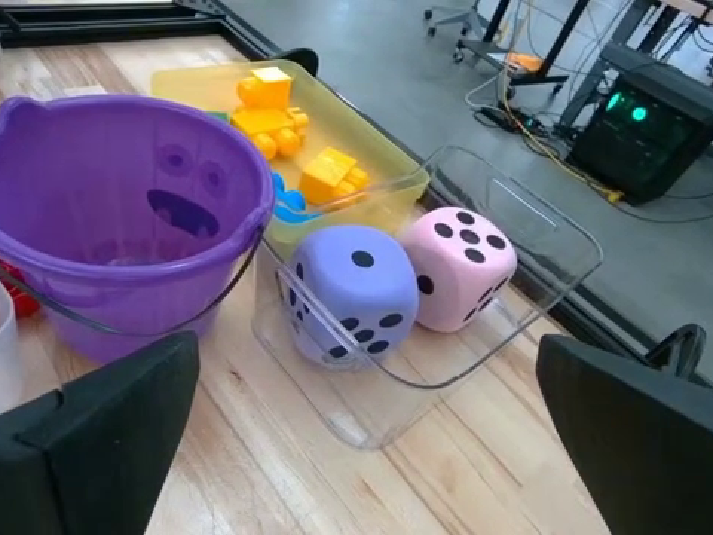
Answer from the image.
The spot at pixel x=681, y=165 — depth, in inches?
99 in.
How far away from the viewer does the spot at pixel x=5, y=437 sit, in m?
0.06 m.
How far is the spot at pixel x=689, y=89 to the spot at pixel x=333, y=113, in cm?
260 cm.
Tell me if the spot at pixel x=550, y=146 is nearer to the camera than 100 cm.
No.
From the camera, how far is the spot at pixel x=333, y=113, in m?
0.56 m.
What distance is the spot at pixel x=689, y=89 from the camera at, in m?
2.45 m.
